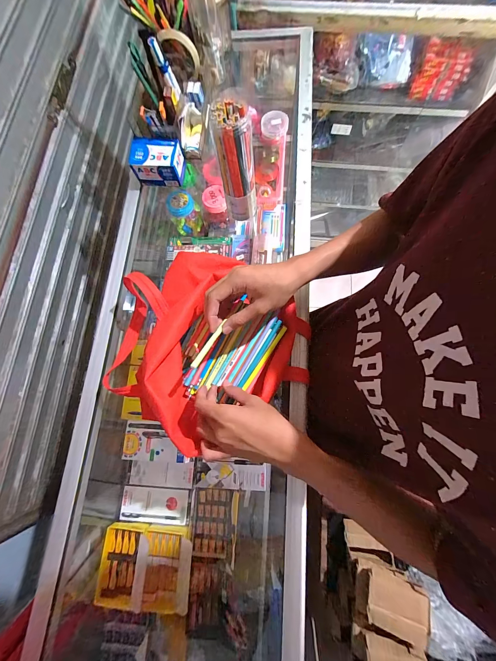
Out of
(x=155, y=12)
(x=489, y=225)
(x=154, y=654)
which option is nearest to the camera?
(x=489, y=225)

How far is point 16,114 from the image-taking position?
0.629 metres

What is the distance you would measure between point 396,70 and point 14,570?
186.7cm

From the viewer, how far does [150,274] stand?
0.718 metres

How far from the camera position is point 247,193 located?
1.475 feet

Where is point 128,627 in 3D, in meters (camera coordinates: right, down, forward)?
(-0.240, 0.597, 0.528)

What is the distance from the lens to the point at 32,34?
25.59 inches

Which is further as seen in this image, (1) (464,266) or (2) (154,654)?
(2) (154,654)

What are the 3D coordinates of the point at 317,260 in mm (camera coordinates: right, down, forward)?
(96, -97, 363)

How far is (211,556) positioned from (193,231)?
794 mm

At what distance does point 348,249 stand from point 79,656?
2.909ft

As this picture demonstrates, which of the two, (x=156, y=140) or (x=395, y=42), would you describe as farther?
(x=395, y=42)

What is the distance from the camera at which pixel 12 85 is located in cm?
61.9

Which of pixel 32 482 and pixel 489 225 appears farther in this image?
pixel 32 482

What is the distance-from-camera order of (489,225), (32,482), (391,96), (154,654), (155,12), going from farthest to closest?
(391,96) > (32,482) > (154,654) > (155,12) > (489,225)

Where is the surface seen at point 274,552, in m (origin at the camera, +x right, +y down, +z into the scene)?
(0.092, 0.779, 0.922)

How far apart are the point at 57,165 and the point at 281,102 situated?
72.8 cm

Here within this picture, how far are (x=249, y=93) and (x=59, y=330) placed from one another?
932mm

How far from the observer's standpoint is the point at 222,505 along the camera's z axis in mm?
587

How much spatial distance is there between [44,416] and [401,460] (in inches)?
36.42

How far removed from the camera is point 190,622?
0.517m

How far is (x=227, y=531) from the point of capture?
57.3 cm

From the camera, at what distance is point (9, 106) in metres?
0.615
